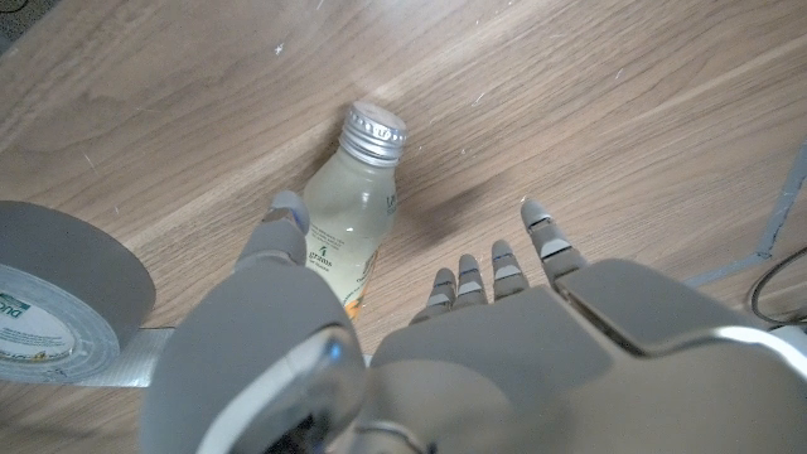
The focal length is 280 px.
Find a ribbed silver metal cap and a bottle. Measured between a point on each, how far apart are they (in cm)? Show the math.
Ribbed silver metal cap: at (376, 126), depth ≈ 14.8 cm
Bottle: at (343, 218), depth ≈ 16.4 cm
Gap in the image plane ≈ 4.8 cm
Depth gap = 16.4 − 14.8 = 1.6 cm
Distance = √(gap in the image plane² + depth gap²) = √(4.8² + 1.6²) = 5.1 cm
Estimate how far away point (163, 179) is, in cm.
20.0
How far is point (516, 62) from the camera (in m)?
0.182
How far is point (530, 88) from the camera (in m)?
0.193
